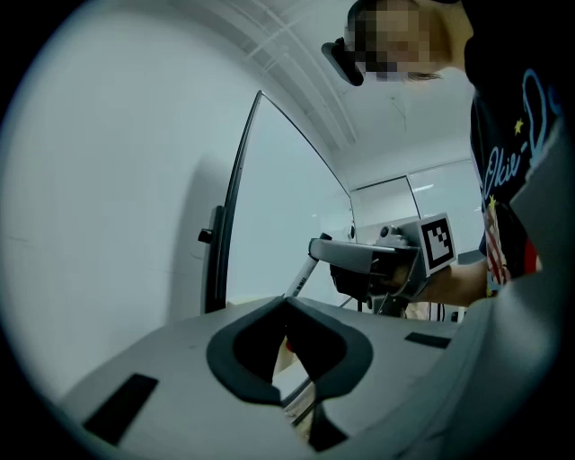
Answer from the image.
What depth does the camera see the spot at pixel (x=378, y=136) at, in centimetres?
Maybe 185.8 cm.
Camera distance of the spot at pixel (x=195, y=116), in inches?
17.9 in, roughly.
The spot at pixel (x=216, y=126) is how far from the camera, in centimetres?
About 55.6 cm from the camera.
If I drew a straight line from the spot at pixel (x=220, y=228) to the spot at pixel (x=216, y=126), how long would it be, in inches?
Somewhere around 26.7 in.
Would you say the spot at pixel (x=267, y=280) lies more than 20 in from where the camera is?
no
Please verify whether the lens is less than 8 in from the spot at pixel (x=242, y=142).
no
